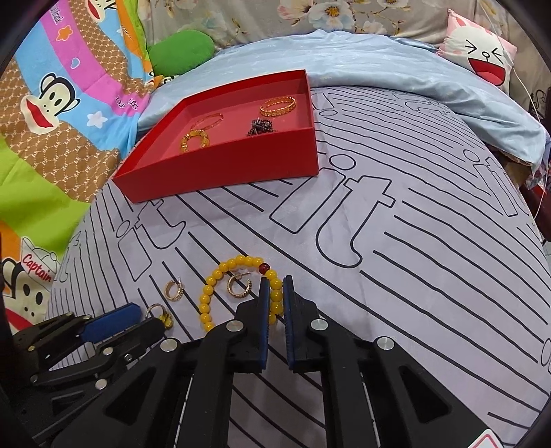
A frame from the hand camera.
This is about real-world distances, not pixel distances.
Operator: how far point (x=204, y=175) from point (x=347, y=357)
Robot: Estimated: 0.192 m.
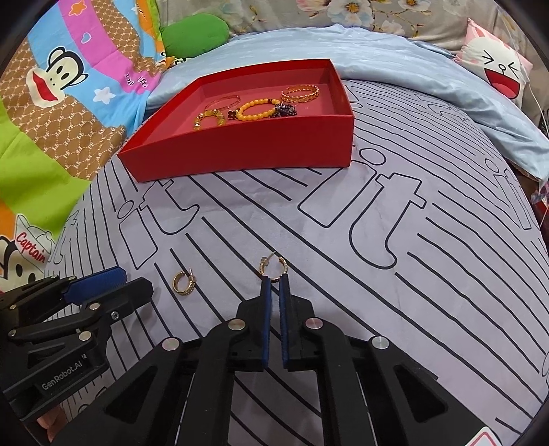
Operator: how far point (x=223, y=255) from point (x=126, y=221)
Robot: Estimated: 0.131 m.
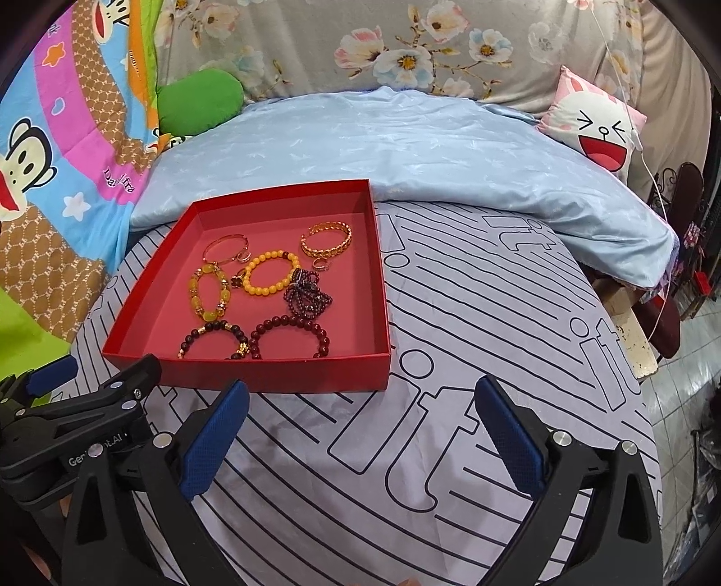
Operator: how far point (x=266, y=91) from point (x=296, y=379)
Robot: Estimated: 1.118 m.
